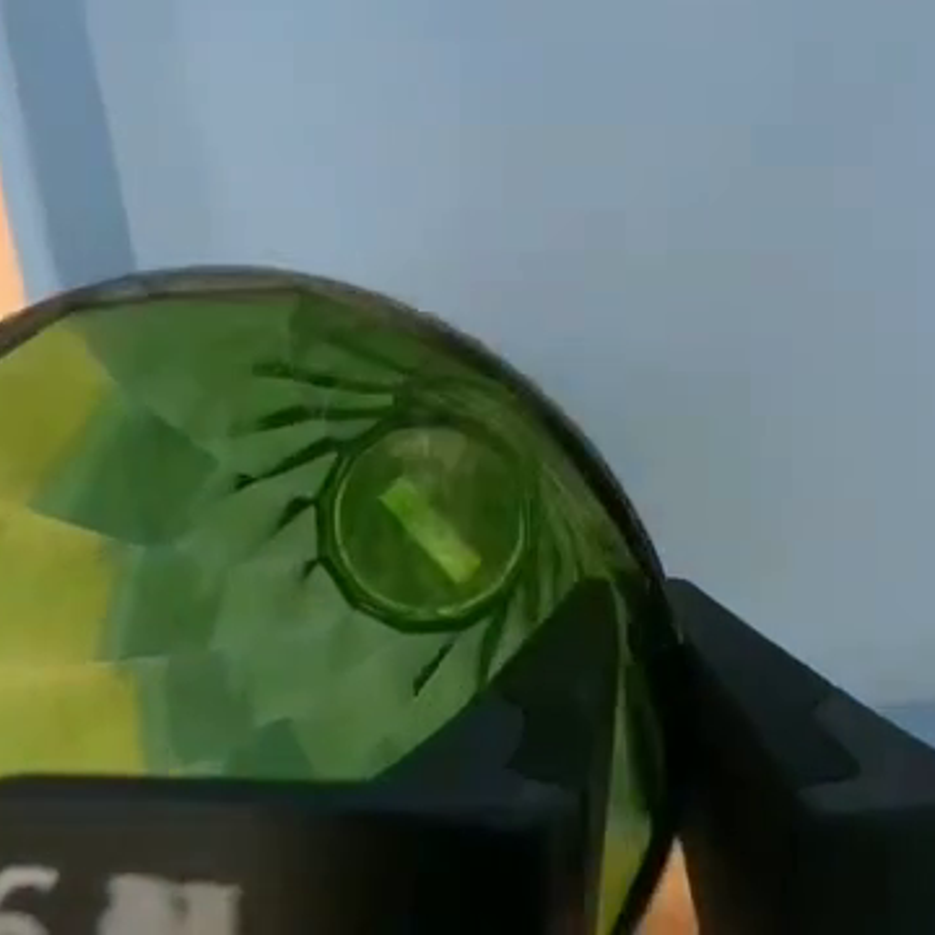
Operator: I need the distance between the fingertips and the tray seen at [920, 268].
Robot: around 18.4 cm
